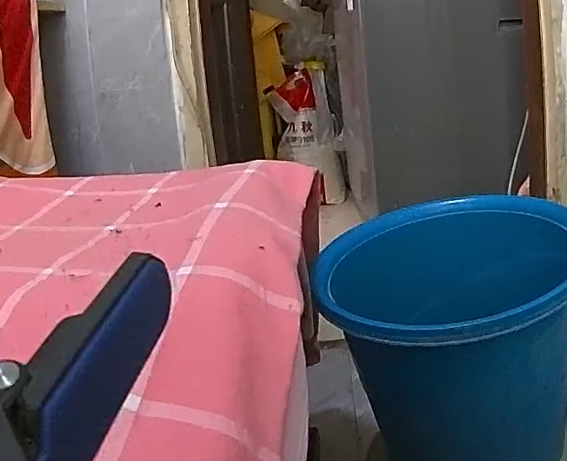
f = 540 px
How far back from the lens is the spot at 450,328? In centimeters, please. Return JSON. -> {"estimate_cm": 37.1}
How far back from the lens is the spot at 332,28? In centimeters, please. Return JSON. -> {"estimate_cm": 170.4}
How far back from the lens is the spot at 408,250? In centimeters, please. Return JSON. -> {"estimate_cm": 60.2}
